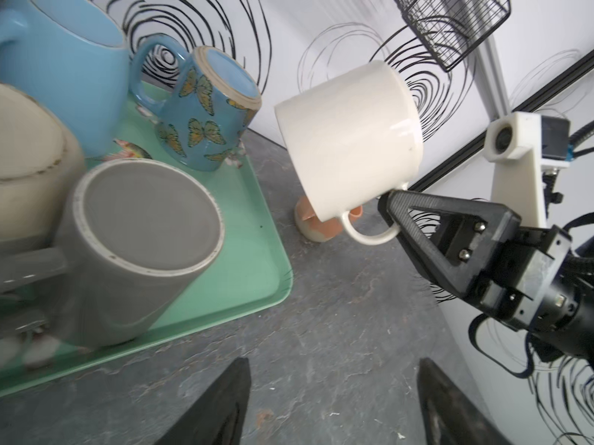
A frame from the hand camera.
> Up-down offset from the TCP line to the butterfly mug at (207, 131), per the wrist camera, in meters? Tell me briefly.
Should be 0.050 metres up.
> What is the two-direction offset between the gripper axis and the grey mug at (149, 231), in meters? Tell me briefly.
The gripper should go 0.099 metres left and 0.024 metres up.
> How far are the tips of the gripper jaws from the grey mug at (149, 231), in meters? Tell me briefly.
approx 0.119 metres
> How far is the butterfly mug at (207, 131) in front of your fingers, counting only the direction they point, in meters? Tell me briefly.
0.248 metres forward.
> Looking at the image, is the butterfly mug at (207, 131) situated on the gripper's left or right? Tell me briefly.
Left!
